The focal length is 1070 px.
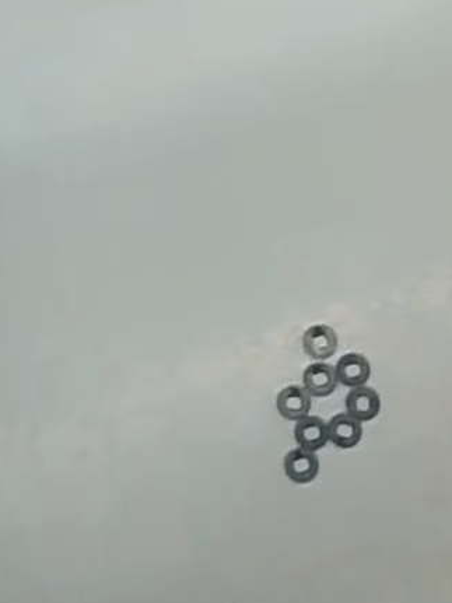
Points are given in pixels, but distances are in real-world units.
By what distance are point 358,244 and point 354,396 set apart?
4.9 centimetres

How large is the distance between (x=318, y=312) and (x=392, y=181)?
0.05 m

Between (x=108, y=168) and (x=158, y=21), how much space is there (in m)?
0.06

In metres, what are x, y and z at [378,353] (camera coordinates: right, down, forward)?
(0.047, 0.016, 0.332)

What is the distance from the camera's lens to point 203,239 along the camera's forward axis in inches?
13.27

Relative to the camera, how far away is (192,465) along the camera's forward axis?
324mm

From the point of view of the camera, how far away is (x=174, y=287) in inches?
13.14

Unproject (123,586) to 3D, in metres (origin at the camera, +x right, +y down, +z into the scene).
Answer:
(-0.030, 0.084, 0.315)

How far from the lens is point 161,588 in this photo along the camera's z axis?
0.32m

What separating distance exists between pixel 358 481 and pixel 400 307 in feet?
0.18

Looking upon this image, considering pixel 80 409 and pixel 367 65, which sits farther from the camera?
pixel 367 65

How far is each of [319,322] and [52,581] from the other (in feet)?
0.37

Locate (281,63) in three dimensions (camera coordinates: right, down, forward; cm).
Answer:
(1.9, -8.0, 35.6)

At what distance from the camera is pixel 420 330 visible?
334mm

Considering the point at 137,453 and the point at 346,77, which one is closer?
the point at 137,453

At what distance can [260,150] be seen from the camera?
34.7 centimetres

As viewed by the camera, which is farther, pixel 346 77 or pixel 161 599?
pixel 346 77

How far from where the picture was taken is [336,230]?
34.2cm

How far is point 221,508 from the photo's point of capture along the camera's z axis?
0.32 m

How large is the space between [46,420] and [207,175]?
0.09m

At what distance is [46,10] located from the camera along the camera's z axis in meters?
0.35
